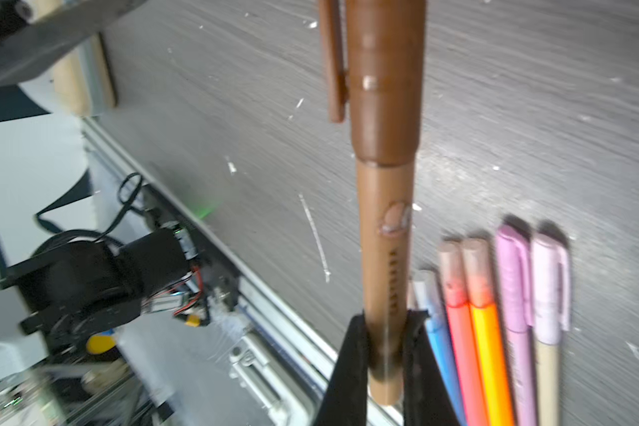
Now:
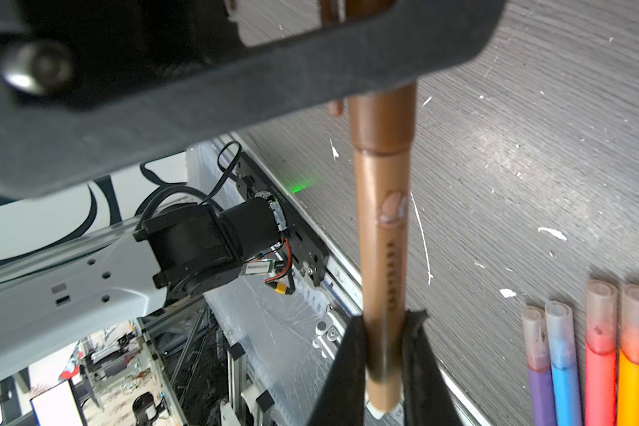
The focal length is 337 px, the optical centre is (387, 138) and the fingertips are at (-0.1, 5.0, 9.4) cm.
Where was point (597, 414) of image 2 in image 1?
[464, 364]
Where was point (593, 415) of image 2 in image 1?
[461, 365]
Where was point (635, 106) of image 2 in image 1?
[443, 82]
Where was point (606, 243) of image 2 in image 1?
[447, 206]
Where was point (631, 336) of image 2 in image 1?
[472, 283]
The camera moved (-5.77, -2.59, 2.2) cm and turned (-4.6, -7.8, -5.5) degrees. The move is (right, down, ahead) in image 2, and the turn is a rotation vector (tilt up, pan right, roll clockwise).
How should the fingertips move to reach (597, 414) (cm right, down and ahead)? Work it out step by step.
Match in image 1: (464, 364)
Lens distortion: small
Without the rotation = (464, 364) rotated by (4.6, 7.8, 5.5) degrees = (488, 342)
Parallax in x = 488 - 597 = -109 px
Pixels from centre = 488 - 387 = 101 px
Depth = (focal length * move right - pixels from centre * move ahead) / parallax = (337 * (-5.77) - 101 * 2.2) / (-109) = (-1944.49 - 222.2) / (-109) = -2166.69 / (-109) = 19.9 cm
Right of the camera: about 12.6 cm
Down from the camera: about 15.3 cm
Offset = (right, down, depth) - fingertips = (12.6, 15.3, 19.9) - (-0.1, 5.0, 9.4) = (12.7, 10.3, 10.5) cm
Would the fingertips close on that exact spot? no
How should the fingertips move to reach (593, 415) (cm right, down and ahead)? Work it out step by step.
Match in image 1: (461, 365)
Lens distortion: small
Without the rotation = (461, 365) rotated by (4.6, 7.8, 5.5) degrees = (485, 343)
Parallax in x = 485 - 593 = -108 px
Pixels from centre = 485 - 387 = 98 px
Depth = (focal length * move right - pixels from centre * move ahead) / parallax = (337 * (-5.77) - 98 * 2.2) / (-108) = (-1944.49 - 215.6) / (-108) = -2160.09 / (-108) = 20.0 cm
Right of the camera: about 12.3 cm
Down from the camera: about 15.4 cm
Offset = (right, down, depth) - fingertips = (12.3, 15.4, 20.0) - (-0.1, 5.0, 9.4) = (12.4, 10.4, 10.6) cm
Would the fingertips close on that exact spot? no
